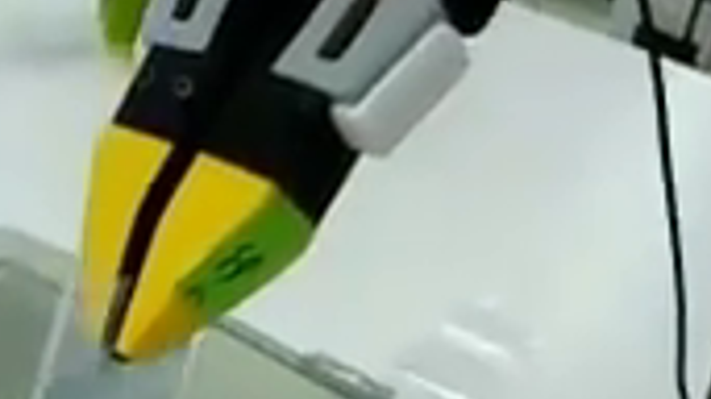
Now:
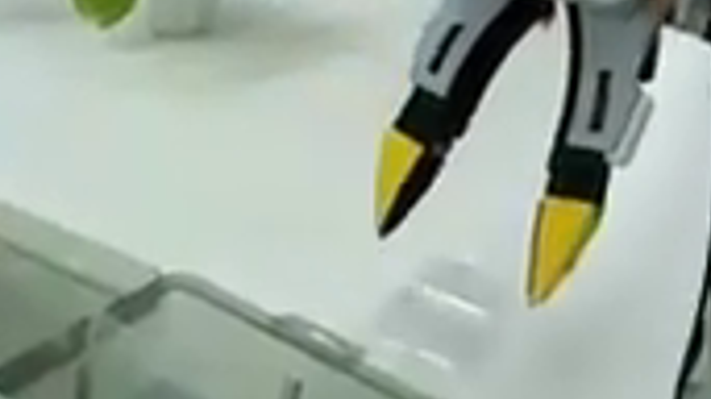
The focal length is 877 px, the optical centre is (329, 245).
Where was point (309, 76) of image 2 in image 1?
hidden
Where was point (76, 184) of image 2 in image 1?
hidden
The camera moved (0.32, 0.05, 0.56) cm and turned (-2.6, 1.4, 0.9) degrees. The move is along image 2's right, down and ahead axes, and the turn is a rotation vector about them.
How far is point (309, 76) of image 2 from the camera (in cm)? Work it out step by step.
In image 1: hidden, so can't triangulate
Depth ≈ 75.7 cm
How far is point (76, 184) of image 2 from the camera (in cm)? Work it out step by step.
In image 1: hidden, so can't triangulate
Depth ≈ 47.8 cm
